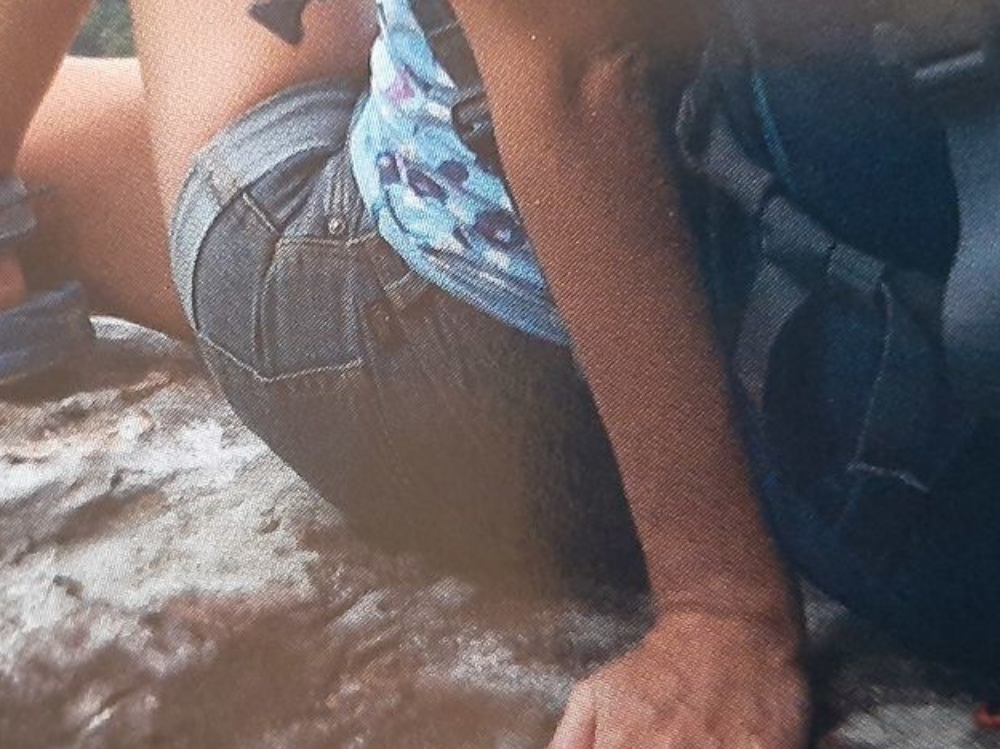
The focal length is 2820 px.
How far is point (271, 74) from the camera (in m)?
1.431
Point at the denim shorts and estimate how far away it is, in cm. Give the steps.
Location: (391, 368)
Endpoints: (199, 154), (604, 597)
Size in the image = √((604 − 199)² + (597 − 154)²) = 600 px
Physical size ≈ 29.2 cm
Depth = focal length × physical size ÷ size in the image = 2820 × 29.2 ÷ 600 = 137.2 cm
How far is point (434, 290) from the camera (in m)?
1.334
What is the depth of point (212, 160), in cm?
143.4
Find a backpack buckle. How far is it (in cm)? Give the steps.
Location: (940, 63)
Endpoints: (874, 42), (997, 79)
Size in the image = √((997 − 874)² + (79 − 42)²) = 128 px
Physical size ≈ 4.8 cm
Depth = focal length × physical size ÷ size in the image = 2820 × 4.8 ÷ 128 = 105.8 cm
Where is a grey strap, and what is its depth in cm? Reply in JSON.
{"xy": [968, 128], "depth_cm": 106.1}
